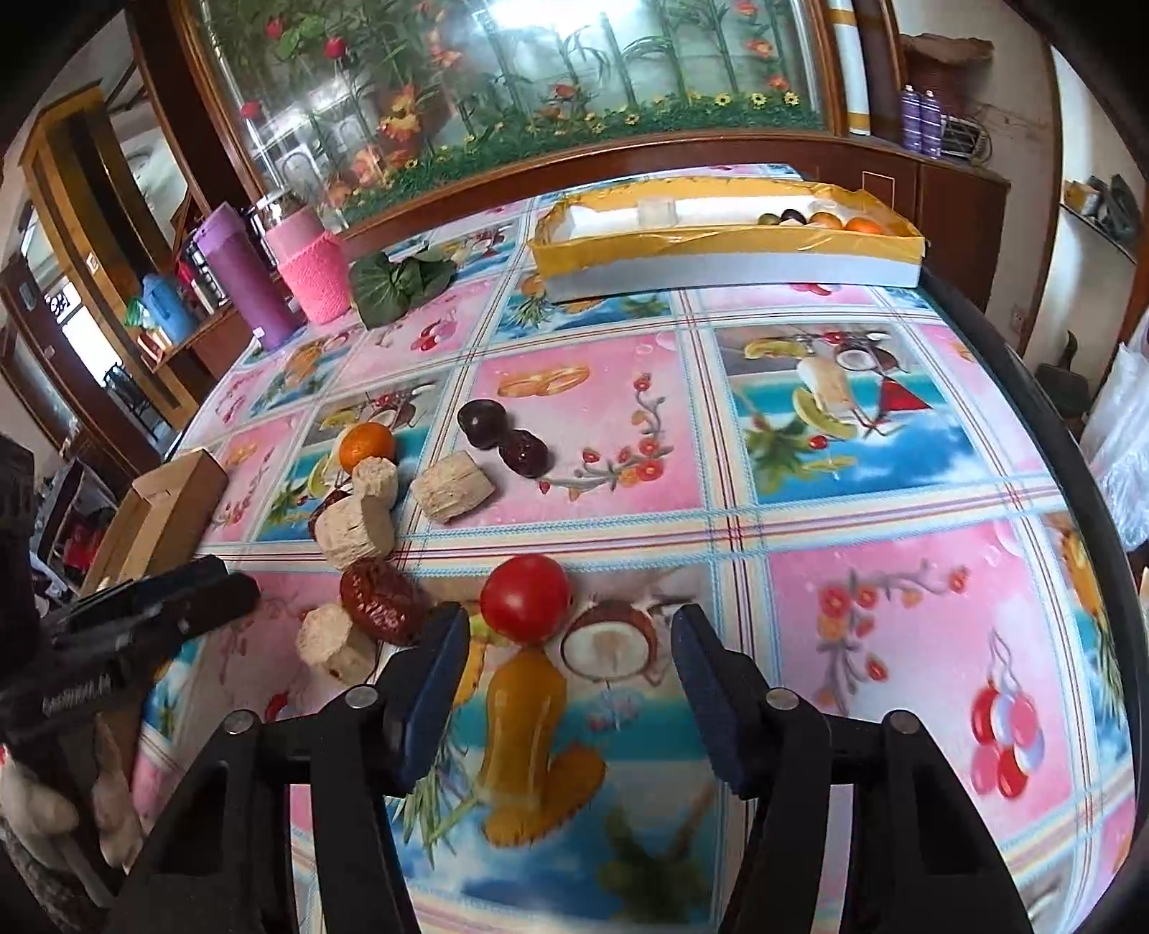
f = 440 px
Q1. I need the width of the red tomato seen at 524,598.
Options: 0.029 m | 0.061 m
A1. 0.029 m

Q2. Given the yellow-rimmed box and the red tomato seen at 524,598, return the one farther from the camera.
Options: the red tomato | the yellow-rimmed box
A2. the yellow-rimmed box

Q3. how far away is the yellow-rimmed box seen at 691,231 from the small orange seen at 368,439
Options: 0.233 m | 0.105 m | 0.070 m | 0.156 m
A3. 0.233 m

